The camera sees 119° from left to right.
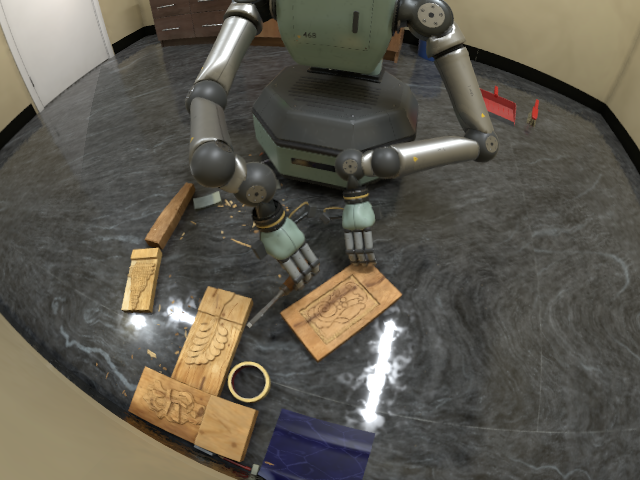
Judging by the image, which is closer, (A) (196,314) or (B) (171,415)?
(B) (171,415)

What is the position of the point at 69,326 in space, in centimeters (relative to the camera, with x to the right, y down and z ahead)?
(-72.8, 25.1, 66.3)

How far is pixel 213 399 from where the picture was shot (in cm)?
56.5

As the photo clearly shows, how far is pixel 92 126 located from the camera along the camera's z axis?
1.261 metres

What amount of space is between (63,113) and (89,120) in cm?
43.5

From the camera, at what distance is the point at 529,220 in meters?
0.915

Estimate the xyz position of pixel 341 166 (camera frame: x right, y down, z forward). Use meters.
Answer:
(0.048, -0.162, 0.667)

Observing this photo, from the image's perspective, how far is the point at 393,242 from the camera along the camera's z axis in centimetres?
85.2

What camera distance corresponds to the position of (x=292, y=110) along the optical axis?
0.792 m

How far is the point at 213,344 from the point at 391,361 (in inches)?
16.16

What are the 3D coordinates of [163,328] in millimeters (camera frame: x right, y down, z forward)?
(-395, 224, 688)

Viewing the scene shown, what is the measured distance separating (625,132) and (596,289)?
1641 millimetres

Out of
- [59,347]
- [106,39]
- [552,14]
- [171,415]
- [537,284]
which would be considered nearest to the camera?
[171,415]

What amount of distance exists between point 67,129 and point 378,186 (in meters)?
1.737

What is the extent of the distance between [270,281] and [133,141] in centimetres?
96.1

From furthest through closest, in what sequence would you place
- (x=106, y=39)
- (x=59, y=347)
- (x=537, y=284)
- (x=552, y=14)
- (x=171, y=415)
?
(x=106, y=39) → (x=552, y=14) → (x=537, y=284) → (x=59, y=347) → (x=171, y=415)

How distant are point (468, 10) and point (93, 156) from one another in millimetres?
2400

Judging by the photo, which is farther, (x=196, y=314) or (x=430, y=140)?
(x=196, y=314)

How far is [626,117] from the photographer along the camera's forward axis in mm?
1295

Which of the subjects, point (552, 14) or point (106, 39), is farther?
point (106, 39)

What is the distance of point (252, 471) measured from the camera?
502 mm

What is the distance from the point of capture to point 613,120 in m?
1.452

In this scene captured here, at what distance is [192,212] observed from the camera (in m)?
0.907
